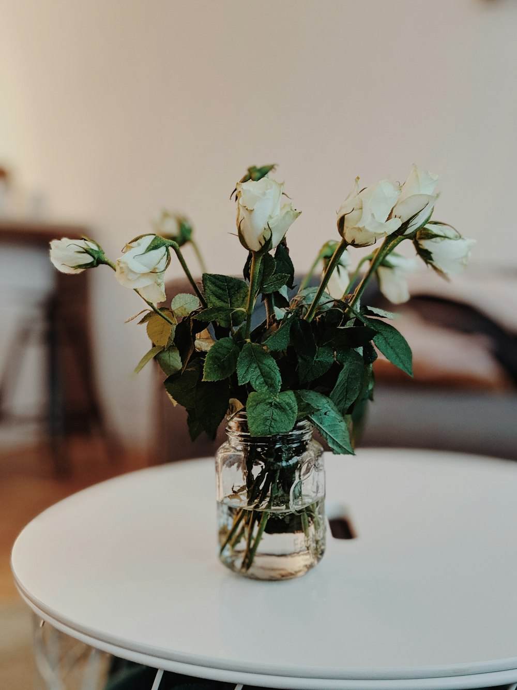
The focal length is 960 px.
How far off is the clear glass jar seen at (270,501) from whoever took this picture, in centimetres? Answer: Maybe 76.6 cm.
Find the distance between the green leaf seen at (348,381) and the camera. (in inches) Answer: 29.7 in.
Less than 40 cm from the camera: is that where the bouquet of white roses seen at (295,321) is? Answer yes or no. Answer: no
